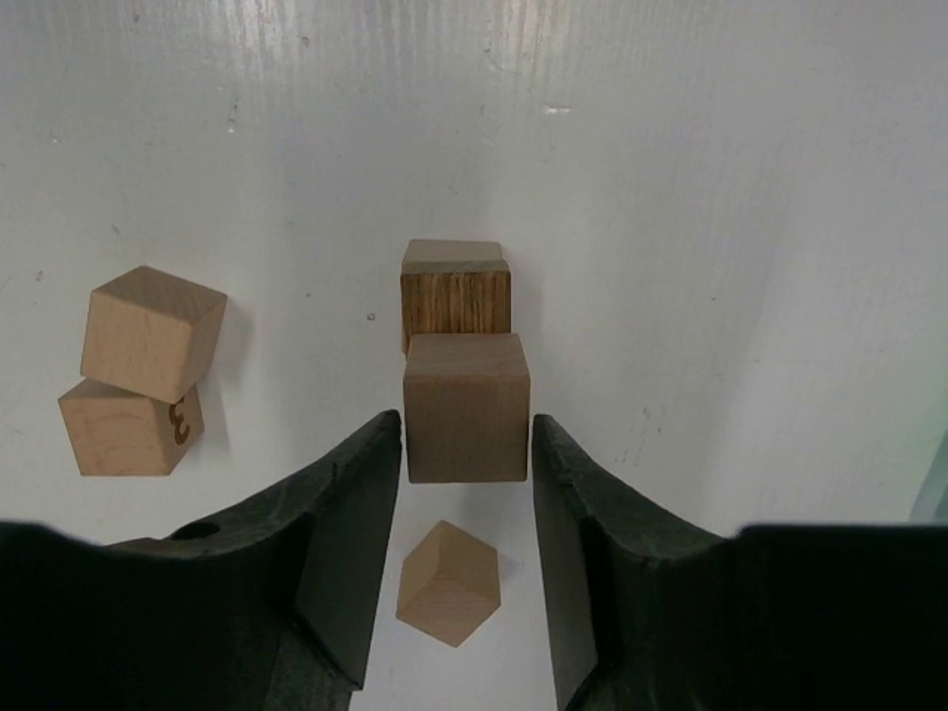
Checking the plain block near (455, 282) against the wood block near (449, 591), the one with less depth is the plain block.
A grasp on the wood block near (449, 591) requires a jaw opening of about 4.3 centimetres.
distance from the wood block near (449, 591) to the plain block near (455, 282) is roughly 12.6 centimetres
